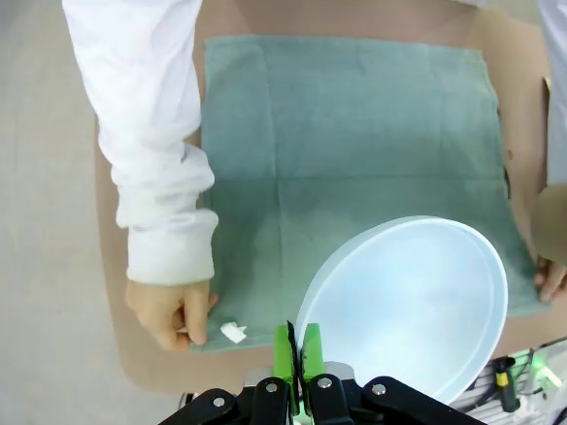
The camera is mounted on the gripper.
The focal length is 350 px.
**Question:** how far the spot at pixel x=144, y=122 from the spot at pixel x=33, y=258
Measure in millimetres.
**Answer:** About 1426 millimetres

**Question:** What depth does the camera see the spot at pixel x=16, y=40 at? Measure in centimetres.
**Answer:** About 113.3 centimetres

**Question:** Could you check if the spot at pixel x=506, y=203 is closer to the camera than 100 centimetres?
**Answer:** Yes

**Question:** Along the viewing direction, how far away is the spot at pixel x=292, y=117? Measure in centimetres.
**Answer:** About 43.1 centimetres

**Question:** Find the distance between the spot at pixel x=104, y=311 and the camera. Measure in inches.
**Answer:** About 52.0 inches

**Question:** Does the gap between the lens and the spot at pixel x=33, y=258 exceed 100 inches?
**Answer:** No

